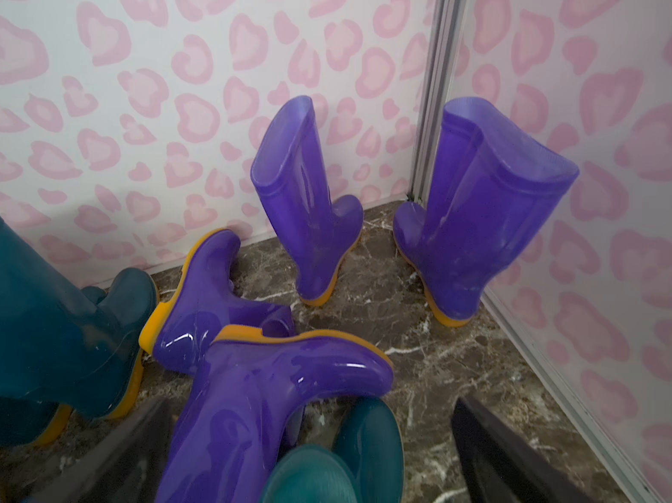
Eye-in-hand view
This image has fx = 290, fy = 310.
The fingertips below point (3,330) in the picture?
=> Yes.
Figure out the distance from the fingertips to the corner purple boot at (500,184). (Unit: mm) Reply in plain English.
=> That's about 258 mm.
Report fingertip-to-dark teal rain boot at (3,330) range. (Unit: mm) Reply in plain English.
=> The fingertips are 360 mm from the dark teal rain boot at (3,330).
